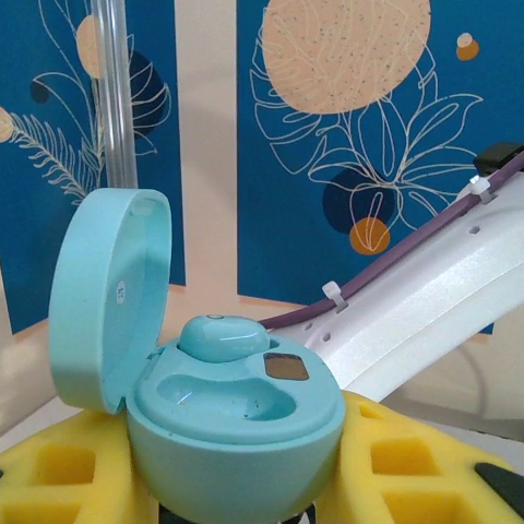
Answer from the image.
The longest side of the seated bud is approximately 0.019 m.
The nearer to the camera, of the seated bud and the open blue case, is the open blue case.
